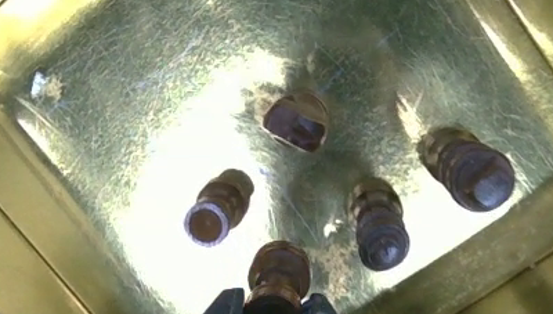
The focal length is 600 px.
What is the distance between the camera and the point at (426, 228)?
0.191 m
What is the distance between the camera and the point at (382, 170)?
0.189 m
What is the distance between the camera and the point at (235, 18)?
0.188 m
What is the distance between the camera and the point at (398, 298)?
0.194 m
